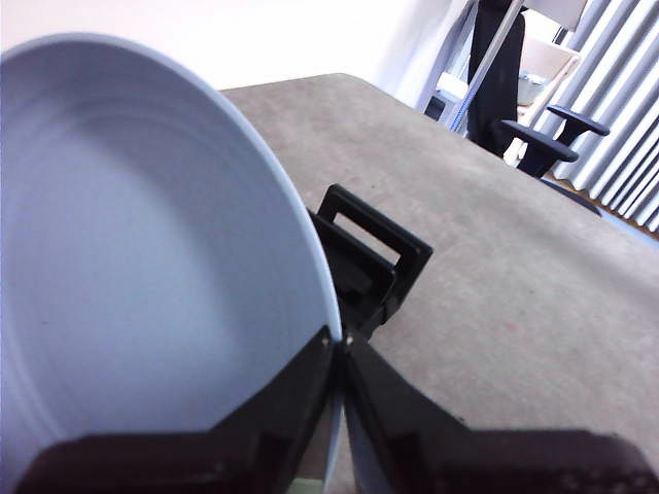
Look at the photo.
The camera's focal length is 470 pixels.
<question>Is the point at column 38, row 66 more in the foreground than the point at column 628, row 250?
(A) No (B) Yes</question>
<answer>(B)</answer>
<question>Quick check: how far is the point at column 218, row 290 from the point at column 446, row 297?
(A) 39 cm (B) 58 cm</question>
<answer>(A)</answer>
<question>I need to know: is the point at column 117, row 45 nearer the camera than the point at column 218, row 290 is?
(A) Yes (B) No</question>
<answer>(A)</answer>
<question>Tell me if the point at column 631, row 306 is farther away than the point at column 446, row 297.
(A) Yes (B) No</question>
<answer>(A)</answer>
